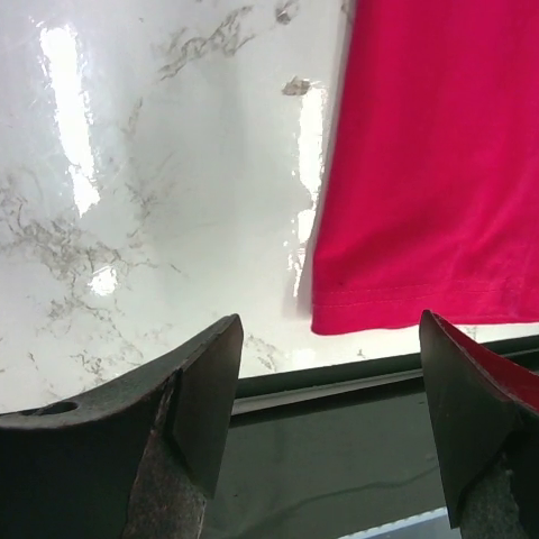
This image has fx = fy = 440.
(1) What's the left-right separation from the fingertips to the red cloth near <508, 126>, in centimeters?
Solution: 8 cm to the right.
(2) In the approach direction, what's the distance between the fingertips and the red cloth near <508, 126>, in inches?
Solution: 4 in or so.
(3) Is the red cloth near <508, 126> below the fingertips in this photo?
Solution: No.
